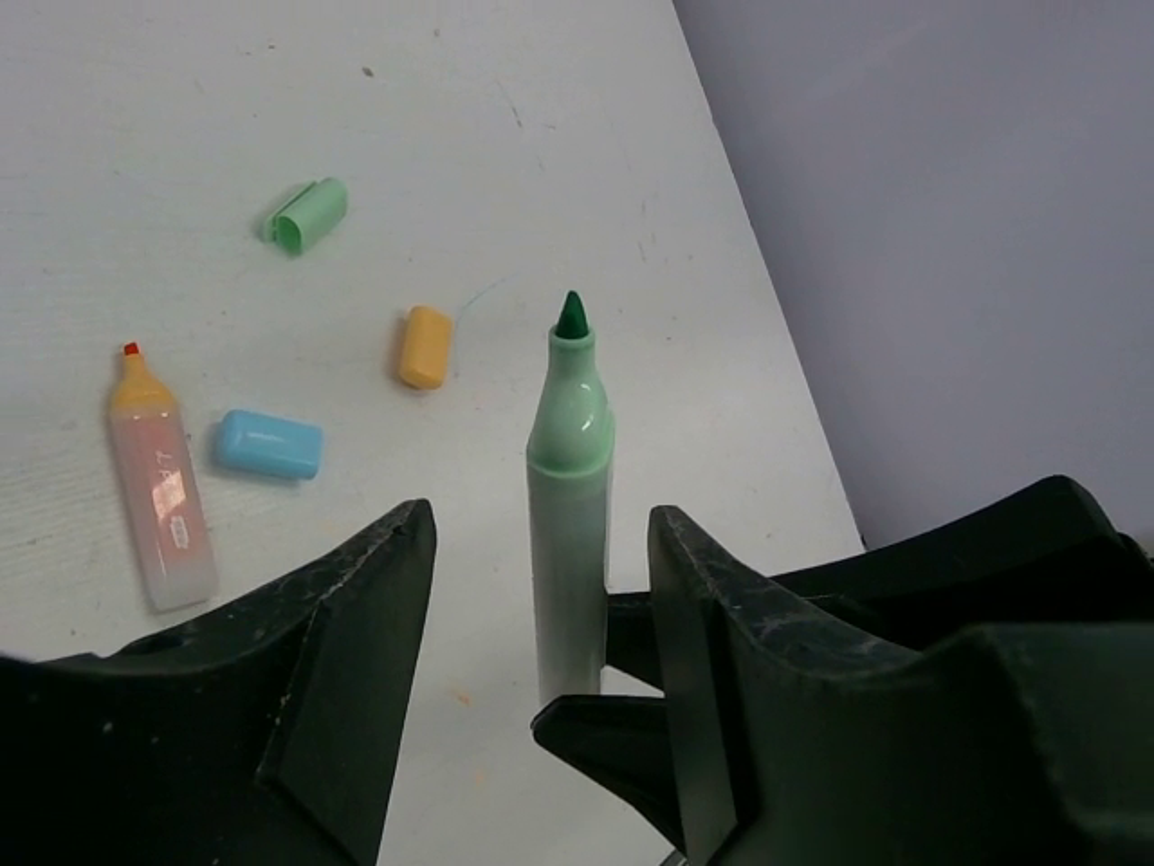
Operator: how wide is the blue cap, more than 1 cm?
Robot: yes
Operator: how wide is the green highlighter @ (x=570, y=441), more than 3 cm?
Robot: no
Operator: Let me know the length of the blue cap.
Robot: 4.1 cm
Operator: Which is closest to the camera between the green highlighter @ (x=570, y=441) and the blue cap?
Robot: the green highlighter
